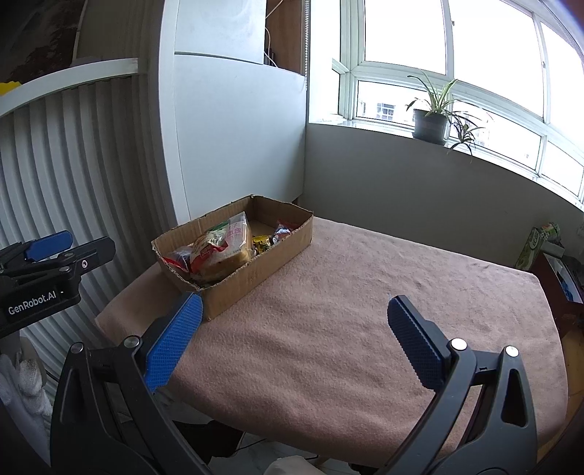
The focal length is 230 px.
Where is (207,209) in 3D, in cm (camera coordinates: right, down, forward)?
(-19.8, -5.0, 49.7)

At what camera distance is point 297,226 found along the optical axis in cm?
44.2

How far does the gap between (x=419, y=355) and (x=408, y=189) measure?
2.771ft

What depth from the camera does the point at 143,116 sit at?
12.86 inches

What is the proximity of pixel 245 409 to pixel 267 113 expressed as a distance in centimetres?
68.4

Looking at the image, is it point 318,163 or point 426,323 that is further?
point 318,163

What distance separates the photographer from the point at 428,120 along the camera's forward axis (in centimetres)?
63.4

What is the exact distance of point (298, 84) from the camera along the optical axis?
2.319ft

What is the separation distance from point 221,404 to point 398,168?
2.842ft

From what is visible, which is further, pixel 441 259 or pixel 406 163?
pixel 406 163

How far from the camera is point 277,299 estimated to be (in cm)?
30.8

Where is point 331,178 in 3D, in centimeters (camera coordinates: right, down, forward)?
(16.2, -21.9, 91.0)

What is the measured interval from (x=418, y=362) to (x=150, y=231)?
58.1 cm

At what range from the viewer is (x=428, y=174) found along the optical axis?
717 millimetres

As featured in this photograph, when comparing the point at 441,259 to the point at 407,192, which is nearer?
the point at 441,259

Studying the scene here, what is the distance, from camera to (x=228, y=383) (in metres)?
0.196

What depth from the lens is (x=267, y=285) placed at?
33.5 centimetres

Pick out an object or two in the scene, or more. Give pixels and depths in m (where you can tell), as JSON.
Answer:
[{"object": "open cardboard box", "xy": [255, 278], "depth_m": 0.317}, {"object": "green carton", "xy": [529, 249]}, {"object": "dark red stand", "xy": [558, 278]}, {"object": "pinkish-brown cloth", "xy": [347, 311], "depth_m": 0.293}, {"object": "white cabinet", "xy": [237, 139], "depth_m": 0.521}, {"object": "potted plant", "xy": [431, 124], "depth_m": 0.639}]
